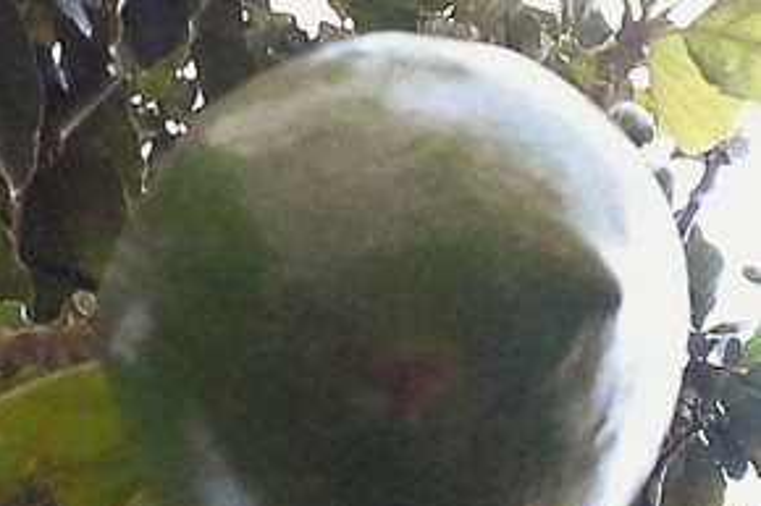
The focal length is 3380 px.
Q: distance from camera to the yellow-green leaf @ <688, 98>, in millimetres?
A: The camera is 708 mm from the yellow-green leaf @ <688, 98>.
